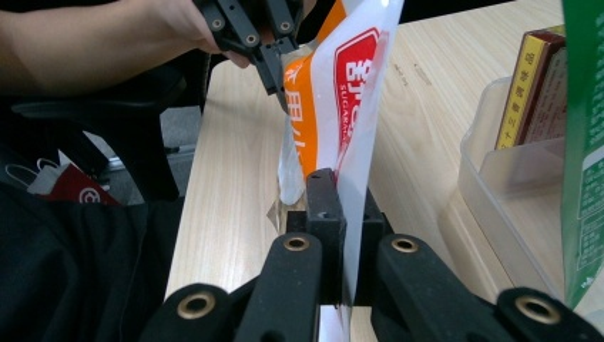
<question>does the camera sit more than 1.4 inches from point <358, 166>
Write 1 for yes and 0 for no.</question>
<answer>1</answer>
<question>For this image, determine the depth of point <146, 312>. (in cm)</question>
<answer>It's about 29.2 centimeters away.</answer>
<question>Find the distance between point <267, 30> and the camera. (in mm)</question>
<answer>About 200 millimeters from the camera.</answer>
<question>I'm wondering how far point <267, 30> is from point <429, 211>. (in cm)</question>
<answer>I'd say 19.0 centimeters.</answer>
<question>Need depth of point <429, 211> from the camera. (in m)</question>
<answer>Roughly 0.260 meters.</answer>
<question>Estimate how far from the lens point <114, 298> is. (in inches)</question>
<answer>Depth: 11.1 inches.</answer>
